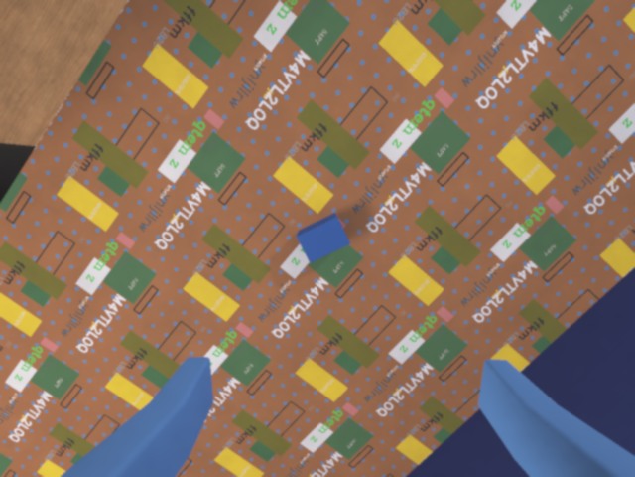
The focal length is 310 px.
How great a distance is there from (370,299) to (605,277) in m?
0.266

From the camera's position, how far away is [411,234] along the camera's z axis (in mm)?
345

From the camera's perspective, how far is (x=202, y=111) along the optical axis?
0.321 m

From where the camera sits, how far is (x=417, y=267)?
35.3cm

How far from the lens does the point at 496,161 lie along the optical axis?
329 mm

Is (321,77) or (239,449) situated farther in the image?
(239,449)

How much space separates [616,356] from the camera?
0.611m

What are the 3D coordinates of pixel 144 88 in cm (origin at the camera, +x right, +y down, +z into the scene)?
(-17.5, -15.1, 31.6)

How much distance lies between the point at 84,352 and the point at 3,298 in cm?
10.9

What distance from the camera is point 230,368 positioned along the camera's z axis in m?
0.380

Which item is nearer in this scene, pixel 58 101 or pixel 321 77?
pixel 321 77

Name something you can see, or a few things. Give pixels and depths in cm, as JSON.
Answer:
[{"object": "block", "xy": [322, 238], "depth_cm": 30.9}]

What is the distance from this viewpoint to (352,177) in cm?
33.3

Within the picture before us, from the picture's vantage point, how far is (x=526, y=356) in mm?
374

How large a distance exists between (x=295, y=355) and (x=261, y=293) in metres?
0.087

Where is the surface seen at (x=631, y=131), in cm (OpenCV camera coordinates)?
(32.4, -11.0, 32.2)

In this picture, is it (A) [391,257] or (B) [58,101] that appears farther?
(B) [58,101]

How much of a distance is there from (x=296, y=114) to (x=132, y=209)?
0.204 meters
